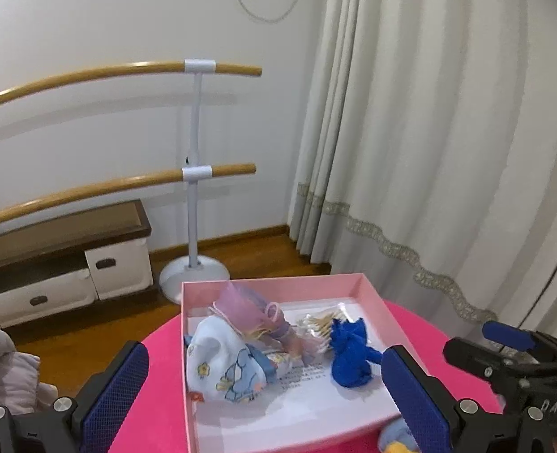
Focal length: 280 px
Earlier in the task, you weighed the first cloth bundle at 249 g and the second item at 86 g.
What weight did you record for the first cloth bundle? 249 g
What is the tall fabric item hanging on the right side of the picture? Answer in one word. Curtain
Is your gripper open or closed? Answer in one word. Open
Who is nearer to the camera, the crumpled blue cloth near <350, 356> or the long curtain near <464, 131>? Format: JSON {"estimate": "crumpled blue cloth"}
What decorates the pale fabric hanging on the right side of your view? A patterned horizontal trim band
